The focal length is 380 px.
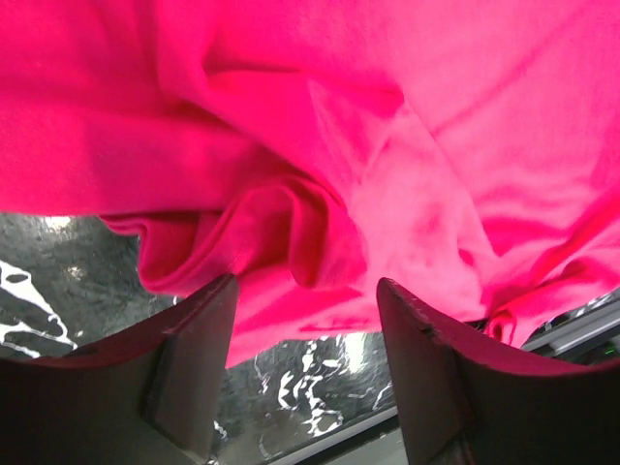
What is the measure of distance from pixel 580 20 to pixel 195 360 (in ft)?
0.851

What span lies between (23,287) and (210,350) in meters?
0.099

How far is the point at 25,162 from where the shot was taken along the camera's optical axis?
119 millimetres

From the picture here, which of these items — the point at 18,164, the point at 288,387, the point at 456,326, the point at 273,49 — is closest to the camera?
the point at 456,326

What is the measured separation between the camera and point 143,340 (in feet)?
0.265

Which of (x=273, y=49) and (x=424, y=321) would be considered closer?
(x=424, y=321)

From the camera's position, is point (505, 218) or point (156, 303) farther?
point (505, 218)

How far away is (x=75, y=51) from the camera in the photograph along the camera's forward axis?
12.4 centimetres

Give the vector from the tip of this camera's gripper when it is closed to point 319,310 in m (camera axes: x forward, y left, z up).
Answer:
(0.026, -0.005, -0.015)

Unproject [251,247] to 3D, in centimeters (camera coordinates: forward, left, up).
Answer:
(15.1, 2.4, -0.5)

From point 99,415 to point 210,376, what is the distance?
0.182 ft

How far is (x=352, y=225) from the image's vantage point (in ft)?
0.486

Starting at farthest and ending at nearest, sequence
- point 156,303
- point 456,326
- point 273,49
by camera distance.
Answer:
point 156,303 → point 273,49 → point 456,326

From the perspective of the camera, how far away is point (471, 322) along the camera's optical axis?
0.310 meters

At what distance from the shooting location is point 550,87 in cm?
22.2

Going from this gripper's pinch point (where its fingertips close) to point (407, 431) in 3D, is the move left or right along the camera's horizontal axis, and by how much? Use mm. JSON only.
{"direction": "right", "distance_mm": 29}

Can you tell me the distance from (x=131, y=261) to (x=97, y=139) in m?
0.061

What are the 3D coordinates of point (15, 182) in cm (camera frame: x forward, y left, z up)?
(11.9, 9.4, 1.7)

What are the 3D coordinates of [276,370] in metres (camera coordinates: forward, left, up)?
(0.239, 0.022, -0.085)

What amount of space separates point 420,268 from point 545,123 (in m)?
0.120

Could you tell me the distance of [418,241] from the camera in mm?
236

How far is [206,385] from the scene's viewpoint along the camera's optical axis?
106 mm

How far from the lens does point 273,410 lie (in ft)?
0.844

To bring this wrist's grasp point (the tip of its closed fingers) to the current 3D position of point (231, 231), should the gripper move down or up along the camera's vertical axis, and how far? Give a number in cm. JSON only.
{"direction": "up", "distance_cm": 2.1}

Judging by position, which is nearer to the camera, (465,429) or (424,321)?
(465,429)

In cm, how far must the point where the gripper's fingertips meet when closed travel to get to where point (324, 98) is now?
7.7

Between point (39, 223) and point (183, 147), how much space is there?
65mm
